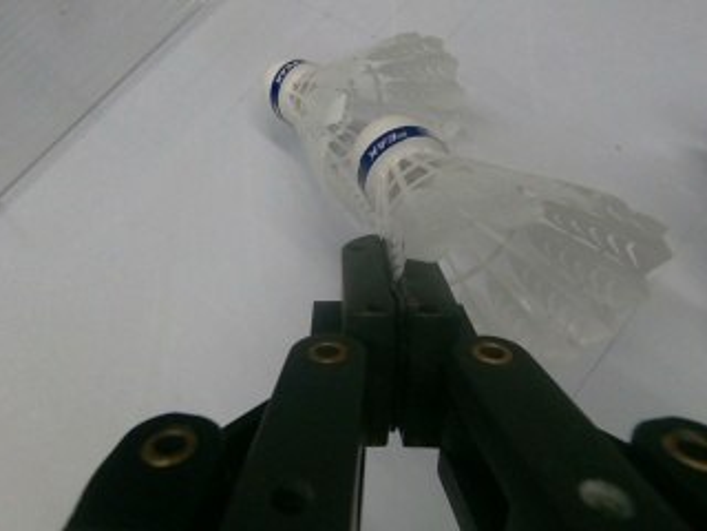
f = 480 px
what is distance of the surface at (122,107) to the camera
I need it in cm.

23.4 centimeters, roughly.

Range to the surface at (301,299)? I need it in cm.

About 17.9 centimeters.

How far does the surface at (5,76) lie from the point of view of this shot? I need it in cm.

25.8 centimeters or so.

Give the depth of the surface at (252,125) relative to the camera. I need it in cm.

Roughly 21.5 centimeters.

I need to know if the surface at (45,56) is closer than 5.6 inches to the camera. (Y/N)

N

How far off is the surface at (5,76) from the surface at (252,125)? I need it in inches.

About 6.2 inches.

